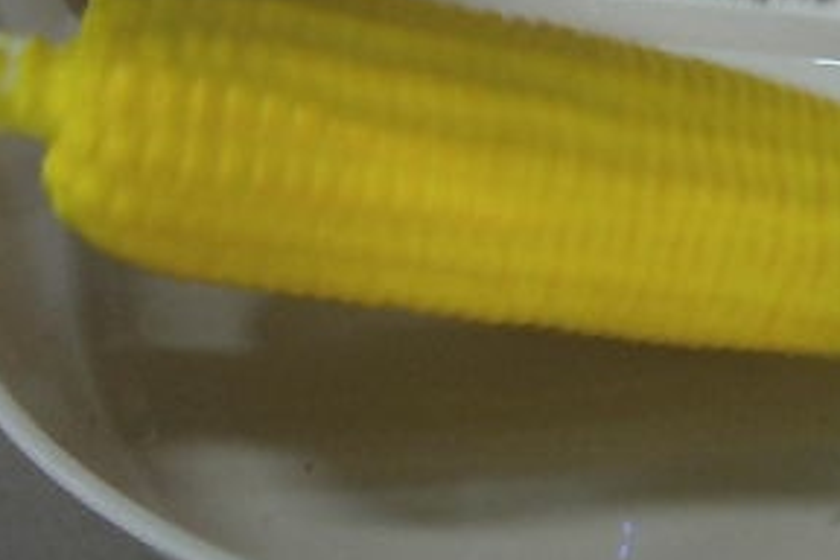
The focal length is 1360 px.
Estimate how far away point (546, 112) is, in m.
0.189
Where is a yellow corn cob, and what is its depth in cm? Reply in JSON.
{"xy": [266, 126], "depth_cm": 17.6}
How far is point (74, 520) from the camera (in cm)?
22.2
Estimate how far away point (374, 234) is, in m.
0.184
